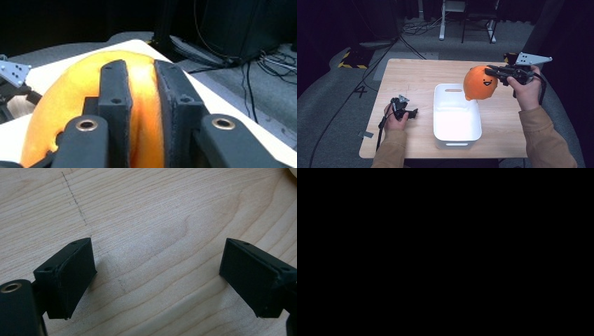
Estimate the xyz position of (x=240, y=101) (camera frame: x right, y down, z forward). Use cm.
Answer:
(52.0, 10.0, 159.6)

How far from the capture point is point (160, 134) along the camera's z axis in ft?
0.291

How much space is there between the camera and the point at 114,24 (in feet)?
5.962

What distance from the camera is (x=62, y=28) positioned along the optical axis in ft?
5.284

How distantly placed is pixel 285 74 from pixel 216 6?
66.3 cm

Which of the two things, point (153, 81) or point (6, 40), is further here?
point (6, 40)

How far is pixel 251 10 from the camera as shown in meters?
1.556

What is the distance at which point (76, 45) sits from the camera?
1.806 metres

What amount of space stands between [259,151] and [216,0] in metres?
1.719

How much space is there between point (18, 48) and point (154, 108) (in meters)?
1.653

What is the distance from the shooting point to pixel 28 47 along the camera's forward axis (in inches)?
61.22

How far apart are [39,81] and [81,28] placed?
1185mm

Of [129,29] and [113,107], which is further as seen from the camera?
[129,29]

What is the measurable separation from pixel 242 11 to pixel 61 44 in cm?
114.0

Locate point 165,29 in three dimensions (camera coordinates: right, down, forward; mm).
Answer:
(114, -382, 1845)

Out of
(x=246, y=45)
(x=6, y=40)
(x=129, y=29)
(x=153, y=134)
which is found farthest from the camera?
(x=129, y=29)

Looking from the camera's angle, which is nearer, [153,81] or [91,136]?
[91,136]

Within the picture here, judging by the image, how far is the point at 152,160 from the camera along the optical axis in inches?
3.48

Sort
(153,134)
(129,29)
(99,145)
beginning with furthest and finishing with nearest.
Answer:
(129,29) > (153,134) > (99,145)

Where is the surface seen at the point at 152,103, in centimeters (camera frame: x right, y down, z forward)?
(0.1, 0.6, 9.2)

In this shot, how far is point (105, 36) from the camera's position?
1.831 m

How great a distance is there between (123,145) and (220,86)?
1.683 meters

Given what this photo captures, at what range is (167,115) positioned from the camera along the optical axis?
8.3 cm
